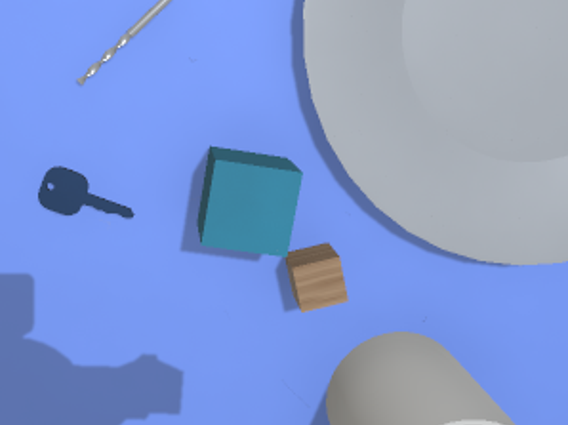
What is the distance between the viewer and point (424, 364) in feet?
1.185

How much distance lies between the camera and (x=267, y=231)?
327 mm

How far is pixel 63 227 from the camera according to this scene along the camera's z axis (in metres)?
0.352

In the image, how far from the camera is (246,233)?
0.326 m

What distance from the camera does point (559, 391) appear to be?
427 millimetres

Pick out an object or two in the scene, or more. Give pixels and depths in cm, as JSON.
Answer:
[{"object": "cube", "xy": [248, 202], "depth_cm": 32.2}, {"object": "plate", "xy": [517, 23], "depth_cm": 36.3}, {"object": "key", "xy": [73, 195], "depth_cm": 34.6}, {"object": "mug", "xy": [414, 404], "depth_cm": 33.0}]

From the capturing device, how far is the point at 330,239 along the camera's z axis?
0.379m

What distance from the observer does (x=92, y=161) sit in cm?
34.6

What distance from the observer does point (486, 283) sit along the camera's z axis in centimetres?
40.2

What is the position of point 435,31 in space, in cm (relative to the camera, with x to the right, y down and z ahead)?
(7.9, -9.5, 35.6)
